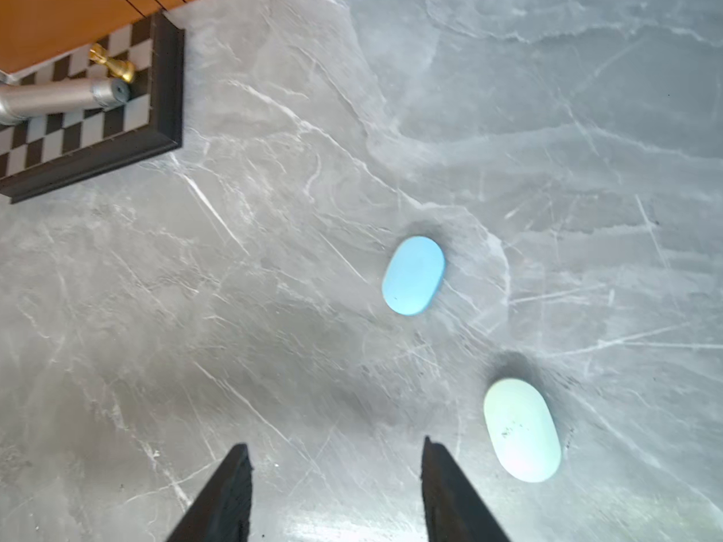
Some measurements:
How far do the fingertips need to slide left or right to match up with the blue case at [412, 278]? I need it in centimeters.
5.6 to the right

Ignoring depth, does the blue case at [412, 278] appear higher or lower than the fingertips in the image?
higher

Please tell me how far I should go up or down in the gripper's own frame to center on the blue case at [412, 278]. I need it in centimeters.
6.6 down

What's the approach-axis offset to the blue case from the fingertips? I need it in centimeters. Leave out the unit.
19.4

